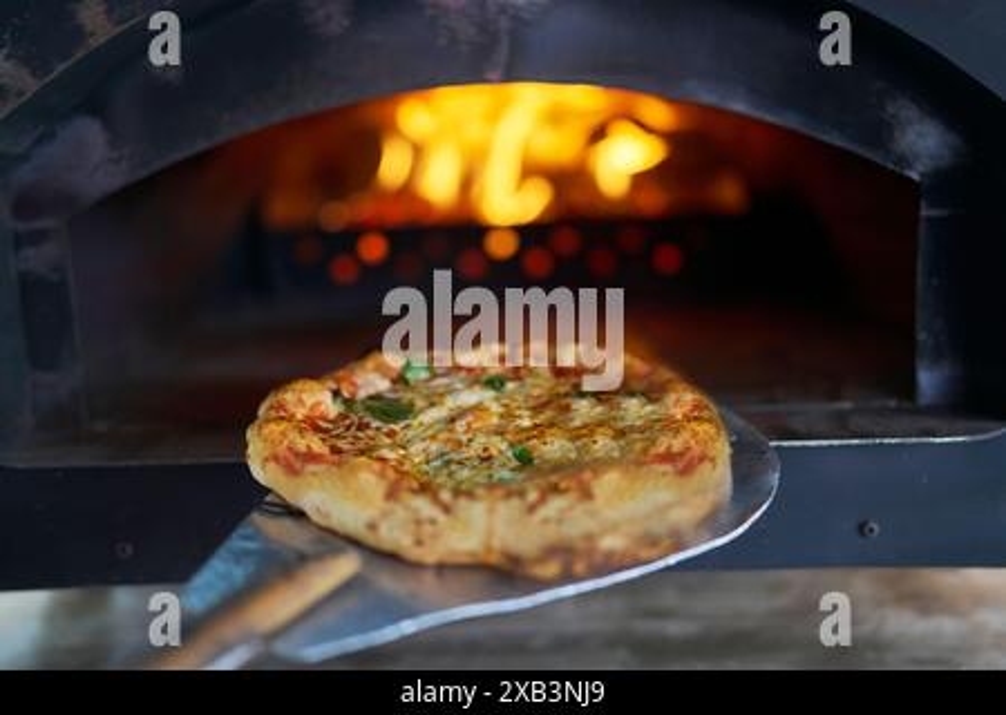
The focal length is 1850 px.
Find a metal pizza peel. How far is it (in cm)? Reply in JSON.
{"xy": [383, 590], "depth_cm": 93.6}
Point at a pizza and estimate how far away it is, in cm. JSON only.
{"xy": [499, 461], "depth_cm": 103.4}
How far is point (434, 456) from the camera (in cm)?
104.6
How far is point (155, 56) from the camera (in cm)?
121.4
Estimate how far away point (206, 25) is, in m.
1.210
